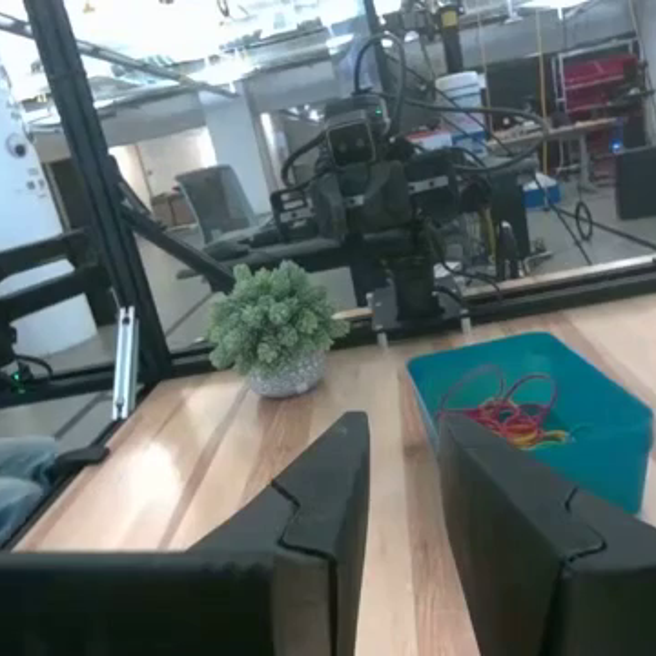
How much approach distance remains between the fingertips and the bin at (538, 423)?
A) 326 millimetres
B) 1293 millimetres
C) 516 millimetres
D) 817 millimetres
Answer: A)
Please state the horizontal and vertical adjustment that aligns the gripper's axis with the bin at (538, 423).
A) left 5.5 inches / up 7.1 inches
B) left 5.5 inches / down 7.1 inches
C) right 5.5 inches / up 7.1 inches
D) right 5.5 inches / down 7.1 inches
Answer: D)
